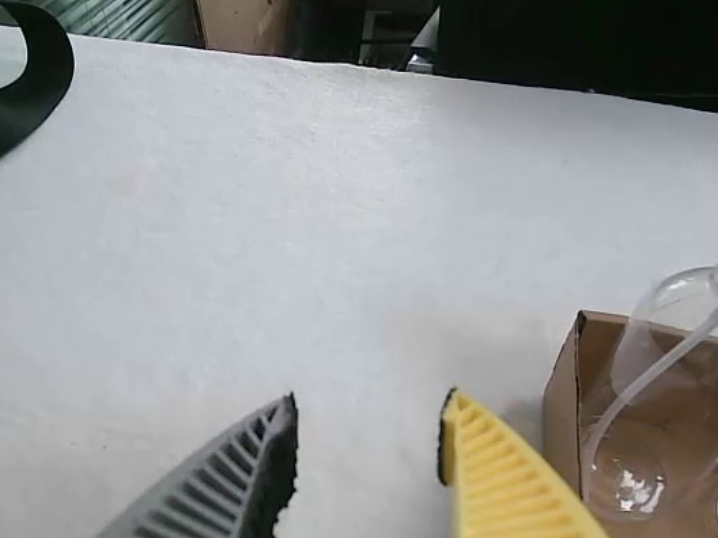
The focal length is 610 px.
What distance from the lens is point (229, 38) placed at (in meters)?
1.095

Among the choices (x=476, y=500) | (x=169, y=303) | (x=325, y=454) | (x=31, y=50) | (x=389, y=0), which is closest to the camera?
(x=476, y=500)

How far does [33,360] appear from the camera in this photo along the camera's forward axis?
0.906ft

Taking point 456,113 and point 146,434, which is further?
point 456,113

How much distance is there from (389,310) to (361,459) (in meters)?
0.084

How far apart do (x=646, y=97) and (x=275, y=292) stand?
406 mm

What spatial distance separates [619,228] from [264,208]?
20.6cm

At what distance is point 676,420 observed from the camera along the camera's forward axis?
0.628 ft

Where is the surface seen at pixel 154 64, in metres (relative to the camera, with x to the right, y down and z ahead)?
(-0.157, -0.157, 0.476)

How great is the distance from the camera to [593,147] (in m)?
0.419

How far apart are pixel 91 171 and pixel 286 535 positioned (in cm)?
26.1

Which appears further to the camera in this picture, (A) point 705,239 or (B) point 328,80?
(B) point 328,80

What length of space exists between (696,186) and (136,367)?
1.134 ft

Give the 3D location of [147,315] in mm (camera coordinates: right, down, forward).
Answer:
(-104, 23, 298)

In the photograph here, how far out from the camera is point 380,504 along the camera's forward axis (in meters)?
0.236

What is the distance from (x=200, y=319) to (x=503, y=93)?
294 millimetres

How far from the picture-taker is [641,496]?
0.225m

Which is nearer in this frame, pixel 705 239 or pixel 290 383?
pixel 290 383

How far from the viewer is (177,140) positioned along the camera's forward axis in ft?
1.331

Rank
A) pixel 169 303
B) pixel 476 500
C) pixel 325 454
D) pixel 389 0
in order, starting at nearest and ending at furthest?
pixel 476 500
pixel 325 454
pixel 169 303
pixel 389 0

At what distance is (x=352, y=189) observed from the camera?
14.85 inches

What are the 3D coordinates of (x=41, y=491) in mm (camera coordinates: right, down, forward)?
(-123, 86, 233)

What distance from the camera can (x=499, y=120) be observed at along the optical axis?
43.8 centimetres
